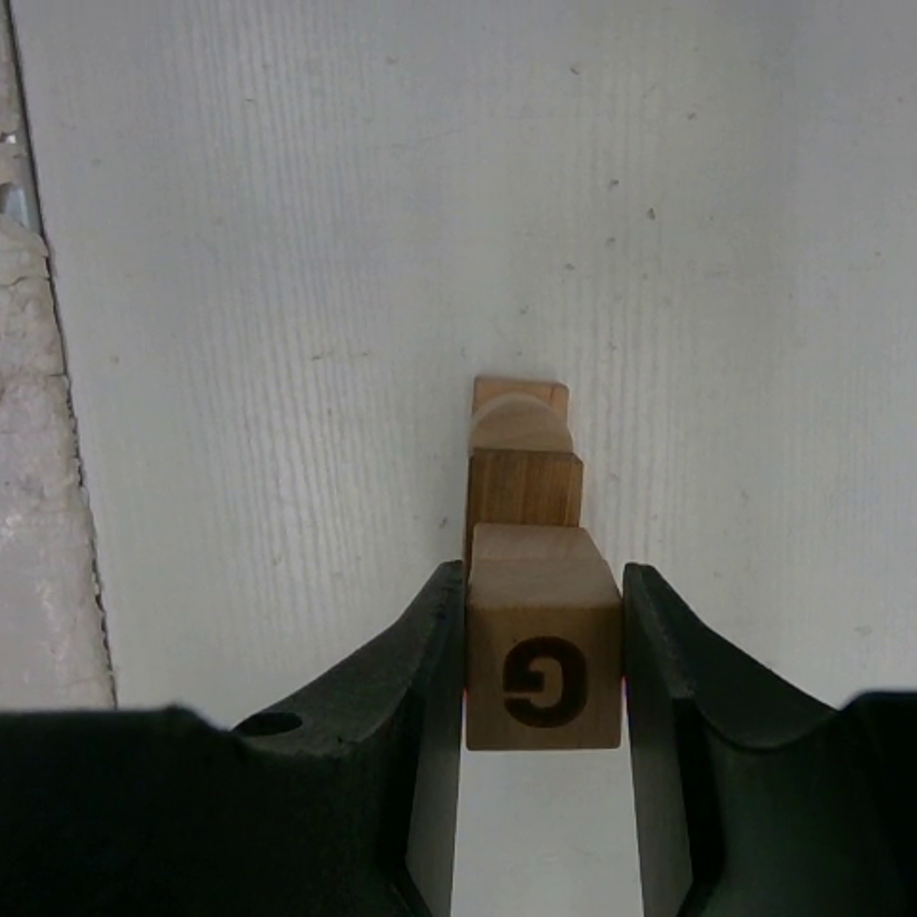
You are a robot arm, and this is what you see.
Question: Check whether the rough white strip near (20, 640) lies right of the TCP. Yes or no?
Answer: no

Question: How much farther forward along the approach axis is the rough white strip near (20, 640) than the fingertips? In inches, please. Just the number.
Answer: 1.1

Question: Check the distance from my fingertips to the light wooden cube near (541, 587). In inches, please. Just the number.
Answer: 0.3

